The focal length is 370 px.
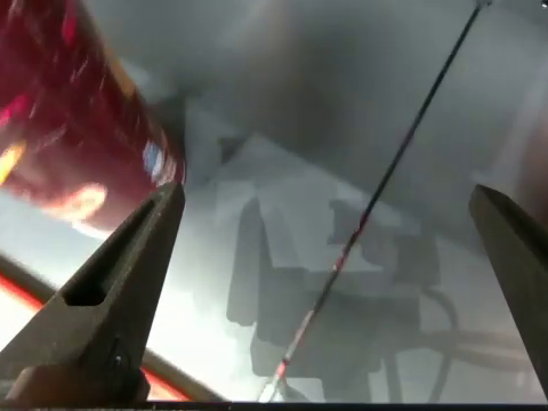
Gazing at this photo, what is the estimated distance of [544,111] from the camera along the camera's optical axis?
22.9cm

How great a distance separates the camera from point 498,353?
0.618ft

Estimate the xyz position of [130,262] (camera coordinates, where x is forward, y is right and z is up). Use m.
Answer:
(0.086, -0.032, -0.013)

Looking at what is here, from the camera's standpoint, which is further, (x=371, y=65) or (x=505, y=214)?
(x=371, y=65)

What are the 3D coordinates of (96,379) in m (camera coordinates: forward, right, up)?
(0.070, -0.032, -0.032)

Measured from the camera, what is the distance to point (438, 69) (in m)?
0.241

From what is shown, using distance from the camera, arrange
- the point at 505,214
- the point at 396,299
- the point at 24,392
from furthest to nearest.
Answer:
the point at 396,299
the point at 505,214
the point at 24,392

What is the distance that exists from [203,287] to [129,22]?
19.1cm

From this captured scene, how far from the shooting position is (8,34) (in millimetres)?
84

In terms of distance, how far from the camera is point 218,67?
9.75 inches

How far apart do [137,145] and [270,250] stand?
0.301 feet

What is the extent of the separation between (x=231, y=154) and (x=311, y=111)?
0.190 ft

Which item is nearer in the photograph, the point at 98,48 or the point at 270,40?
the point at 98,48

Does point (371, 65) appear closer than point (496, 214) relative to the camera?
No

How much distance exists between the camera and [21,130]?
0.103m

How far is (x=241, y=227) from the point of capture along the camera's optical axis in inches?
8.41

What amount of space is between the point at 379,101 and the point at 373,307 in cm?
13.0

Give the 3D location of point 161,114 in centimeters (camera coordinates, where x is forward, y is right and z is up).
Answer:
(23.9, -7.0, 5.7)

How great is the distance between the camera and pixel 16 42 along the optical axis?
3.42 inches

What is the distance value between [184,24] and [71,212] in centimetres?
16.6

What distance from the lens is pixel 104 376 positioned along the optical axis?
0.073 metres

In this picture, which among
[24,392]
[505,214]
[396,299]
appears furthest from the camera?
[396,299]

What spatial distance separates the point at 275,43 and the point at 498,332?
0.224 metres
